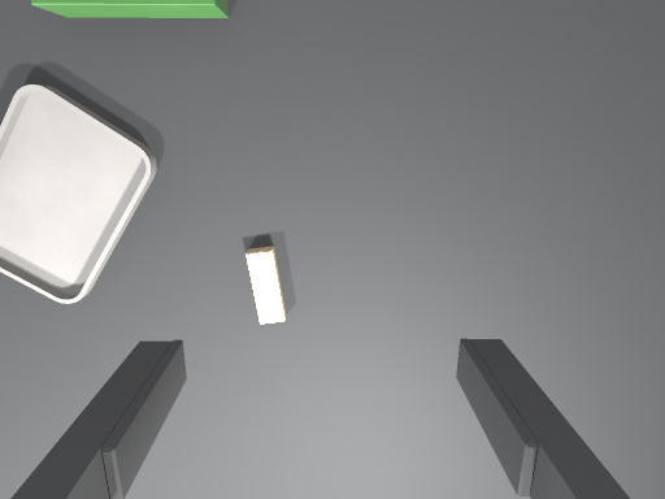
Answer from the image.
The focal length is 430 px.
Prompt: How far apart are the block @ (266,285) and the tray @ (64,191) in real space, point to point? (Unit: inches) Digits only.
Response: 7.2

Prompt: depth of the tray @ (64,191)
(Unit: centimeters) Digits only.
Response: 35.7

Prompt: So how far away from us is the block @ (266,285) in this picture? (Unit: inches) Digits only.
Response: 14.9

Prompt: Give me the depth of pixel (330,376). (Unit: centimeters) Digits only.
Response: 42.4

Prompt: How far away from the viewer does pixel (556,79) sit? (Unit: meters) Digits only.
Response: 0.343

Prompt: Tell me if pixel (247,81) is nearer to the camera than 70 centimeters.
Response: yep

